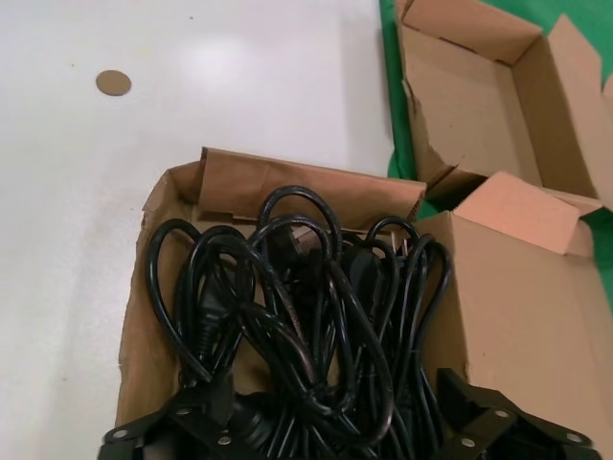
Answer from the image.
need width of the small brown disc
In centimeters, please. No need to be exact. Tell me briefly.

Maybe 3 cm.

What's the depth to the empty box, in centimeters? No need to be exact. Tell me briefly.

Roughly 45 cm from the viewpoint.

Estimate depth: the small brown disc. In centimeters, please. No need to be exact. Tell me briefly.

Close to 31 cm.

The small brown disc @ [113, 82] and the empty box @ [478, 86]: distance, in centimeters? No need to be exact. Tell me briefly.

About 40 cm, straight-line.

